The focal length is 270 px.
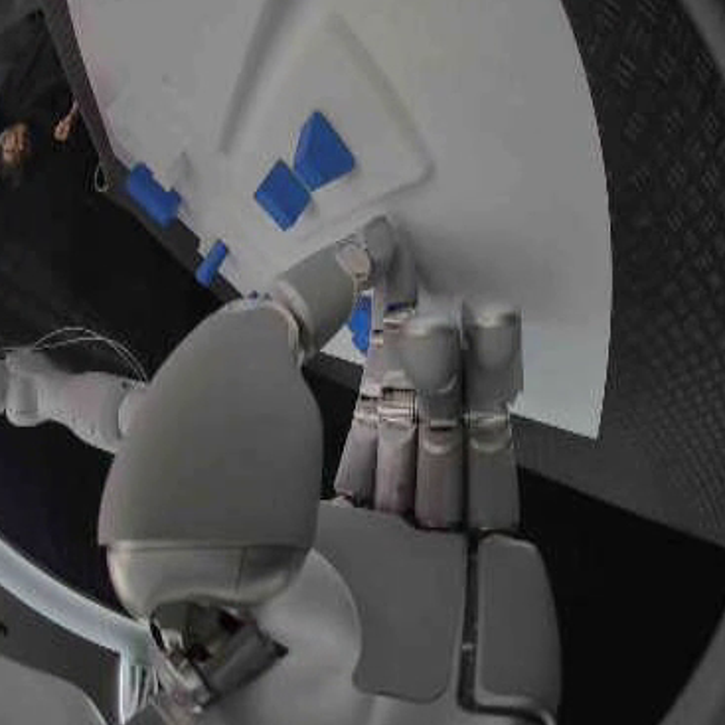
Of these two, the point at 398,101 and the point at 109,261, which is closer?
the point at 398,101

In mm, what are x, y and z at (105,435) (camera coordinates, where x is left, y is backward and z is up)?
(402, -295, -100)

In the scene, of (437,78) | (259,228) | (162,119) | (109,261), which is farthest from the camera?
(109,261)

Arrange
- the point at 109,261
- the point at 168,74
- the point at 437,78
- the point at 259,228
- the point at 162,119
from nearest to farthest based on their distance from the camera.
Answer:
the point at 437,78
the point at 168,74
the point at 162,119
the point at 259,228
the point at 109,261

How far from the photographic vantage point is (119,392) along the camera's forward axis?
32.4 cm

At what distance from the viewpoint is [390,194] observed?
10.2 cm

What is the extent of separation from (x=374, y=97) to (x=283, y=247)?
5.53 inches

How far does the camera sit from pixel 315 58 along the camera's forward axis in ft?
0.20

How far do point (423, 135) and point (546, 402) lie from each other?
147 mm

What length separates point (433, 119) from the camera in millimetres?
68

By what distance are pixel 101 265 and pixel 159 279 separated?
0.17m

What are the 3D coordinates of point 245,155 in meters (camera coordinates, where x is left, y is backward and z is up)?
(0.058, -0.113, 0.086)

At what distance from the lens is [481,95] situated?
55mm

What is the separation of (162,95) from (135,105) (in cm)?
4.7

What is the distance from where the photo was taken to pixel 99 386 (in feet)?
1.00

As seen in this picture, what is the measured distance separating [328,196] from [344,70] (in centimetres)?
5.1

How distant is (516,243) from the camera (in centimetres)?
8.8

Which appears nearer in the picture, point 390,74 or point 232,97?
point 390,74

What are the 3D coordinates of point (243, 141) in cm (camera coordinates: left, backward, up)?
(6.1, -11.6, 9.6)

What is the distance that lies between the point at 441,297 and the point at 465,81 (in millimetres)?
93

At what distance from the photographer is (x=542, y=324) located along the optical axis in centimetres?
11.1

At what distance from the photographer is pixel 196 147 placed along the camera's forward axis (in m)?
0.13

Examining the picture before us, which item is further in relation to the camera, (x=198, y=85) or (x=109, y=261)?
(x=109, y=261)
